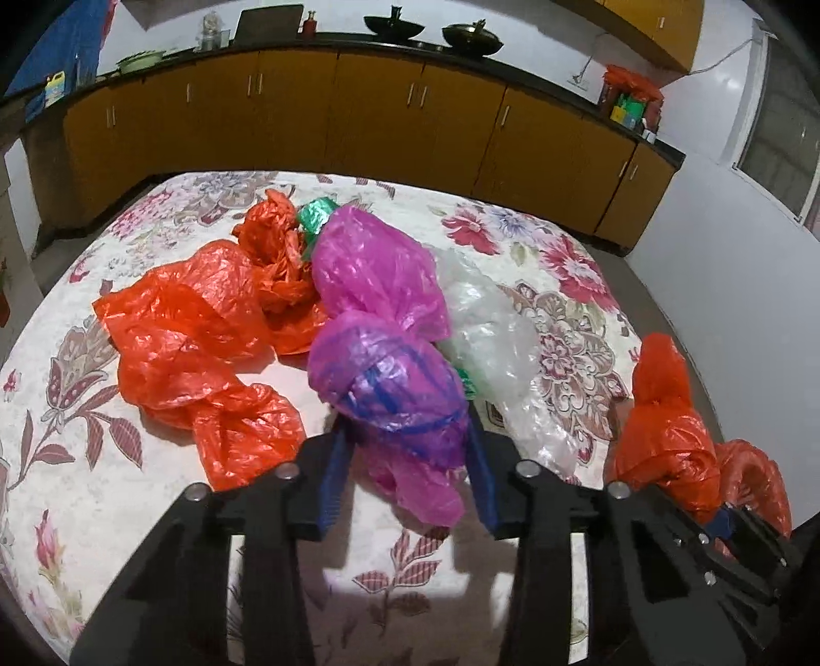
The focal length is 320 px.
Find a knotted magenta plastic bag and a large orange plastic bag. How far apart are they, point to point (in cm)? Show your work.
Knotted magenta plastic bag: pixel (374, 363), depth ≈ 8.8 cm
Large orange plastic bag: pixel (664, 444), depth ≈ 10.1 cm
Gap in the image plane ≈ 13.4 cm
Depth gap = 10.1 - 8.8 = 1.3 cm
Distance = √(gap in the image plane² + depth gap²) = √(13.4² + 1.3²) = 13.5 cm
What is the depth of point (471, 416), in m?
0.104
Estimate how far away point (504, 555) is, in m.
0.108
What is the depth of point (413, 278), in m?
0.117
